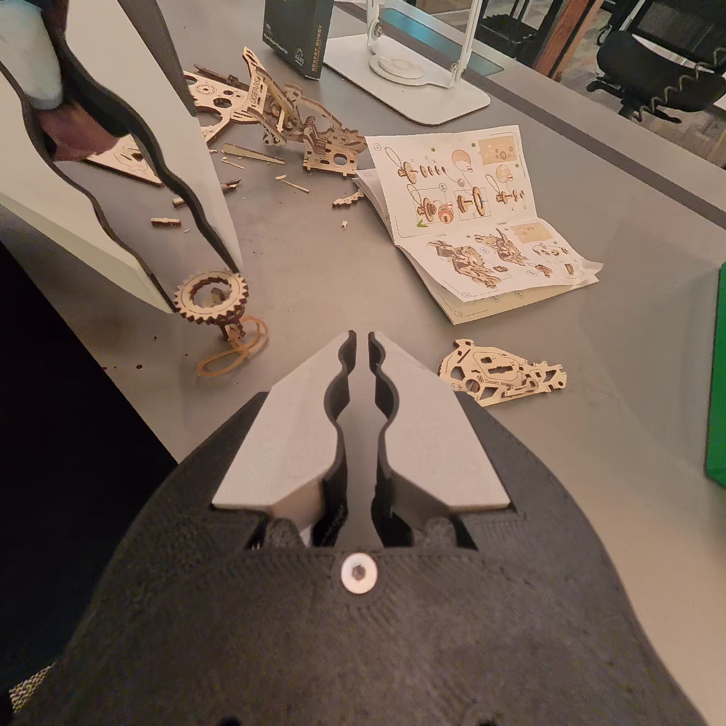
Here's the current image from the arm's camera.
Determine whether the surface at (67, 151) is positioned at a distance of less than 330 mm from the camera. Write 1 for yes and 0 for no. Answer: 1
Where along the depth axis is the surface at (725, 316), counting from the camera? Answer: 26.3 cm
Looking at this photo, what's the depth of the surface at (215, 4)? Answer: 42.9 cm
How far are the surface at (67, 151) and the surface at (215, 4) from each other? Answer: 47.9 cm
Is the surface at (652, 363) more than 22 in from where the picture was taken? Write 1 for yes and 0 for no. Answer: 0
